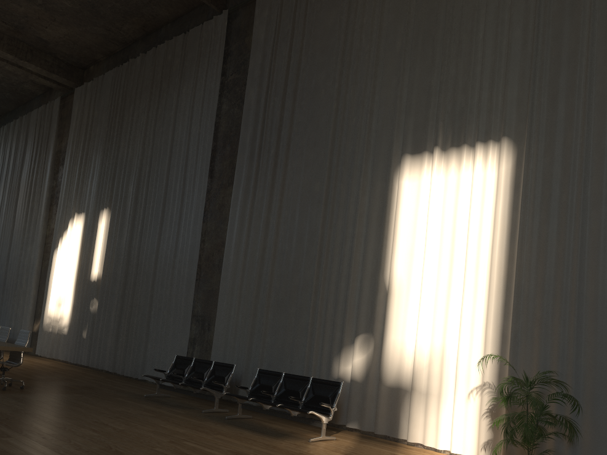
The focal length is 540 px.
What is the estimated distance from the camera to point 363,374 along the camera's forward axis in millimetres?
8266

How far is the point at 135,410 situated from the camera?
26.8 ft

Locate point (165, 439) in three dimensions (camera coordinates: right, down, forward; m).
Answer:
(-1.66, 2.53, 6.22)

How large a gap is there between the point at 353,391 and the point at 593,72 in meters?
5.46

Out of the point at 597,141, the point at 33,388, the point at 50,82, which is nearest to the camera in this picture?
the point at 597,141

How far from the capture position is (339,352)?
28.5 ft

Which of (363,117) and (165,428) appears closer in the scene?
(165,428)

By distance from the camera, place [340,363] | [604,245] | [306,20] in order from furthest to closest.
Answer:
1. [306,20]
2. [340,363]
3. [604,245]

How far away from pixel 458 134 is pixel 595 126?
186cm

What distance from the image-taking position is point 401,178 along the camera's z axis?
28.3ft

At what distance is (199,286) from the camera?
1188 cm

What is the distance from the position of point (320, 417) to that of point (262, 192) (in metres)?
5.07

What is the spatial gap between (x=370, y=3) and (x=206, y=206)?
5.29 metres

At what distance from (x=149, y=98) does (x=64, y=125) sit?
18.7ft

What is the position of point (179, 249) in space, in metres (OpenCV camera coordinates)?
(-2.84, 0.50, 12.41)

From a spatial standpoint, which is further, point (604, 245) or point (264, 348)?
point (264, 348)

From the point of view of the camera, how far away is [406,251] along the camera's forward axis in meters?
8.32

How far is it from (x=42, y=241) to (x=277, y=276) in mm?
11331

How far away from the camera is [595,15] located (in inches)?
287

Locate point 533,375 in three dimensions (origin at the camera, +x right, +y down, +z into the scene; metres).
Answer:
(2.90, 1.86, 6.59)

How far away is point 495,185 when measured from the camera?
7.63 metres

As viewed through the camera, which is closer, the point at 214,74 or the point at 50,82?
the point at 214,74

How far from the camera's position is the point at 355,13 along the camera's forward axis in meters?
10.2
